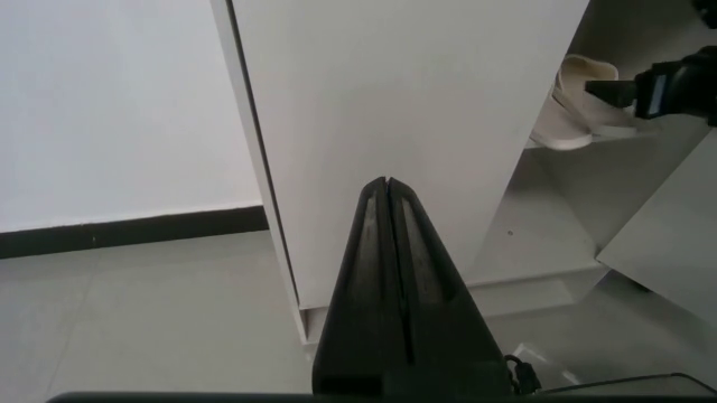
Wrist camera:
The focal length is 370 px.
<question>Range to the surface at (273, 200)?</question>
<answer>approx. 35.4 centimeters</answer>
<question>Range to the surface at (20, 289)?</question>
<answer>approx. 69.3 centimeters</answer>
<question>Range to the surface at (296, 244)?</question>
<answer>approx. 40.9 centimeters</answer>
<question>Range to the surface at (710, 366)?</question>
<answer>approx. 64.6 centimeters</answer>
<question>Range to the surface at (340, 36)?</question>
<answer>approx. 25.1 centimeters</answer>
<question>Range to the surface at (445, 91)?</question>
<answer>approx. 29.9 centimeters</answer>
